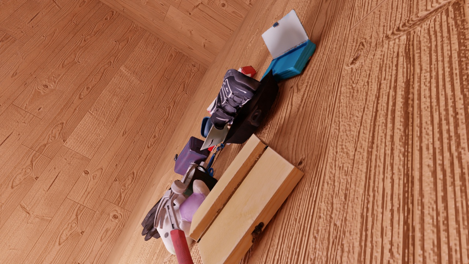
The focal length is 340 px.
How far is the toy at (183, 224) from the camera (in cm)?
90.2
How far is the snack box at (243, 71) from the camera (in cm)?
137.3
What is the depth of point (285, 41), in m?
0.912
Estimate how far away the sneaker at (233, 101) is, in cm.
94.7
